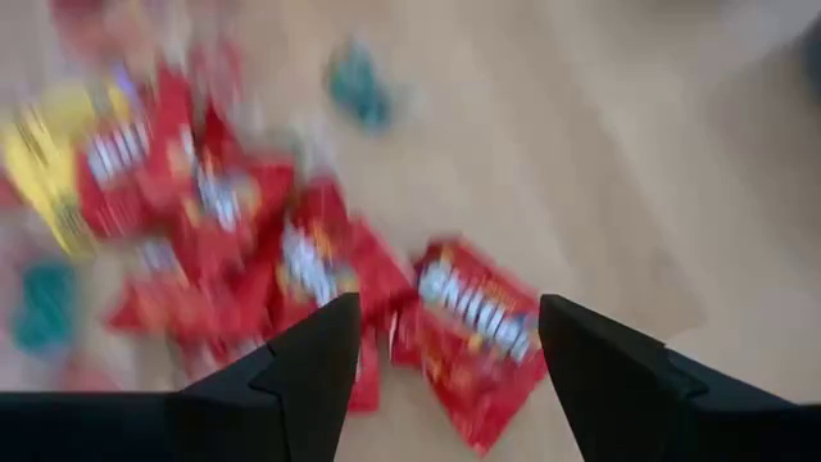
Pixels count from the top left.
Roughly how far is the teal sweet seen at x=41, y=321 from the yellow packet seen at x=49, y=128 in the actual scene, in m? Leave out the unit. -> 0.097
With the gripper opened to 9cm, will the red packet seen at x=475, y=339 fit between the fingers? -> Yes.
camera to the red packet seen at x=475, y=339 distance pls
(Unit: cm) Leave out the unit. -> 17.7
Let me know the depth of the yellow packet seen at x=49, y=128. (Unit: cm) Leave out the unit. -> 20.9
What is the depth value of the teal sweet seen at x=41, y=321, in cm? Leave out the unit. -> 19.4
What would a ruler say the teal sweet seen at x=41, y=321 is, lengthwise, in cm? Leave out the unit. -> 4.3
